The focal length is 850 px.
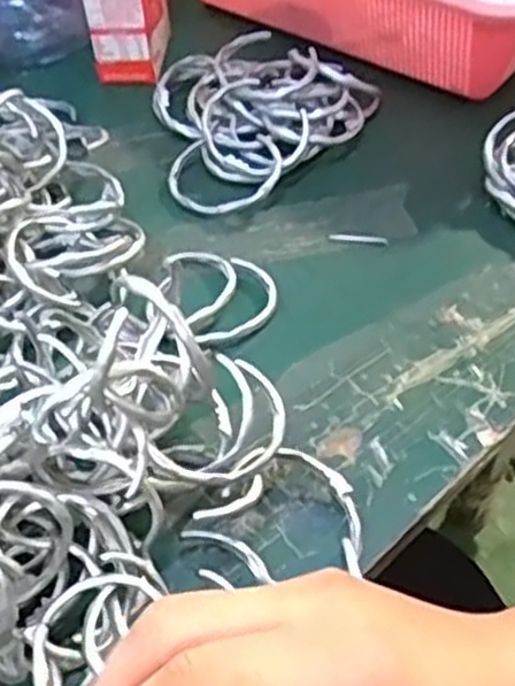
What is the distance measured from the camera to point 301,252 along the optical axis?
18.42 inches

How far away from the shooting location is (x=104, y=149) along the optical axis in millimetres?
525

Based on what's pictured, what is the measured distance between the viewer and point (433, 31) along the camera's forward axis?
514mm

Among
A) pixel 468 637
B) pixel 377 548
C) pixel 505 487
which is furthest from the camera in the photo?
pixel 505 487

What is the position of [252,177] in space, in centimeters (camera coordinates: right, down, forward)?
(-0.3, -9.5, 49.3)

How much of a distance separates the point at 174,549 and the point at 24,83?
368mm

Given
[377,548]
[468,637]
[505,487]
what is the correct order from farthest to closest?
[505,487]
[377,548]
[468,637]

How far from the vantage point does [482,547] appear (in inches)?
43.18

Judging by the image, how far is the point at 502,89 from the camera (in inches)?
21.42

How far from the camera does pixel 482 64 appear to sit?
1.681 ft

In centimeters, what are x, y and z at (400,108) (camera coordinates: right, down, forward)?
(9.1, -14.9, 54.9)

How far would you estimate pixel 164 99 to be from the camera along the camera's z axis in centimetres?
53.8

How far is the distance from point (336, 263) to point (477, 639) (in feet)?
0.890

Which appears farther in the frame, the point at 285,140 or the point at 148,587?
the point at 285,140

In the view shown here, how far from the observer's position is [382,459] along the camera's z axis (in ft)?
1.247

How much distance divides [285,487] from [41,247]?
7.55 inches

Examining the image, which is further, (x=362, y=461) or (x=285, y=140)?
(x=285, y=140)

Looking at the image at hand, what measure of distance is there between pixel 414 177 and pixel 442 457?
0.196 metres

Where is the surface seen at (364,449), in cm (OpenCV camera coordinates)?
(4.9, 4.8, 38.3)

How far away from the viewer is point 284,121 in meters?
0.505

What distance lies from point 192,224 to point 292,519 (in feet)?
0.639

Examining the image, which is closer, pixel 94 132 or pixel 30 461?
pixel 30 461

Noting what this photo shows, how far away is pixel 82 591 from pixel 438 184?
12.44 inches
